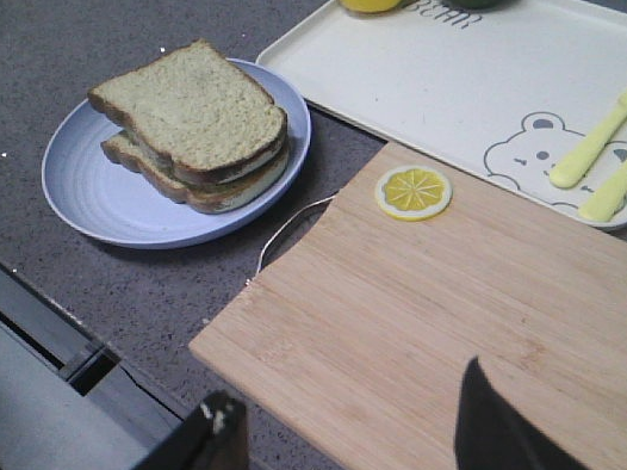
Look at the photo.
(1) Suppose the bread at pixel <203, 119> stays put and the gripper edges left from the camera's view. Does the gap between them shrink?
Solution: yes
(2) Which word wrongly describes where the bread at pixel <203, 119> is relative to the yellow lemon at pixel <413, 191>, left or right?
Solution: right
